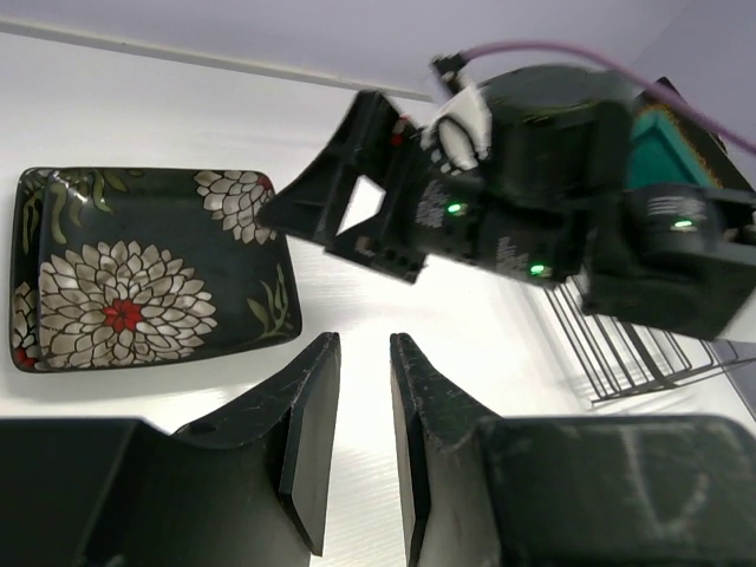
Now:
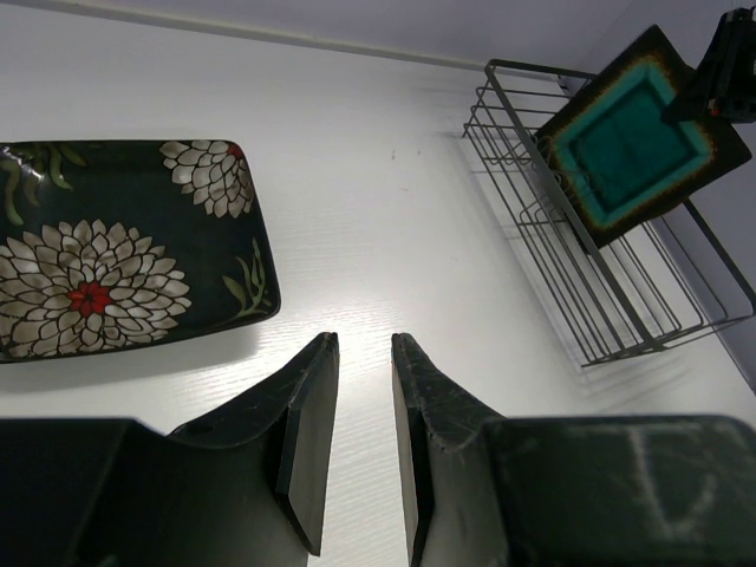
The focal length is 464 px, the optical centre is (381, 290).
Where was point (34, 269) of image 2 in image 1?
[74, 286]
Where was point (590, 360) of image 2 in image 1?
[600, 396]
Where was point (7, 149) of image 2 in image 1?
[57, 173]
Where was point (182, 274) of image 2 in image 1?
[209, 295]
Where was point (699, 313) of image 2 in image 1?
[709, 353]
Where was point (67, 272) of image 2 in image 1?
[103, 289]
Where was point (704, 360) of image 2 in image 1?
[714, 400]
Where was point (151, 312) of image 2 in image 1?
[179, 330]
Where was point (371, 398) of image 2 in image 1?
[384, 423]
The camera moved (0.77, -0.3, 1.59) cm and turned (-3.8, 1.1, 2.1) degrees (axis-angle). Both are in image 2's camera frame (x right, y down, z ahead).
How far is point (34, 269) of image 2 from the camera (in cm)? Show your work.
Same point in image 1: (74, 286)
Lens distortion: small
With the camera's turn undone = (74, 286) rotated by (3.8, -1.1, -2.1) degrees = (60, 267)
Shift in x = 60 - 34 = 26 px
Pixels from centre = 60 - 381 = -321 px
Depth = (focal length · move right - pixels from centre · move ahead) / shift = (464 · 0.77 - (-321) · 1.59) / 26 = (357.28 - (-510.39)) / 26 = 867.67 / 26 = 33.4 cm
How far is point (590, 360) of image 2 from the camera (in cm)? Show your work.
Same point in image 1: (600, 396)
Lens distortion: small
With the camera's turn undone = (600, 396) rotated by (3.8, -1.1, -2.1) degrees = (590, 356)
Shift in y = 356 - 360 = -4 px, too small to triangulate
Depth by eye ≈ 54.8 cm
